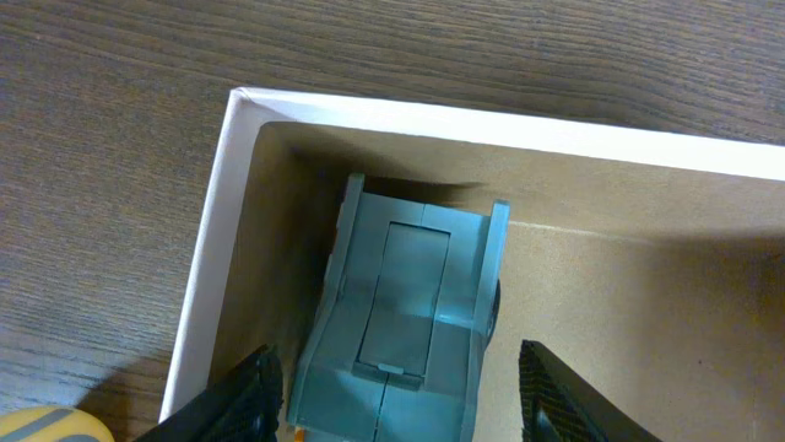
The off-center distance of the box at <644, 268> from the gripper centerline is 108 millimetres right.
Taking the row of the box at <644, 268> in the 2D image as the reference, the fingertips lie below it.
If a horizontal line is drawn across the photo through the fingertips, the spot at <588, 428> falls below it.
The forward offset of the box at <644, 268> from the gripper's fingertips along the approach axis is 73 millimetres.
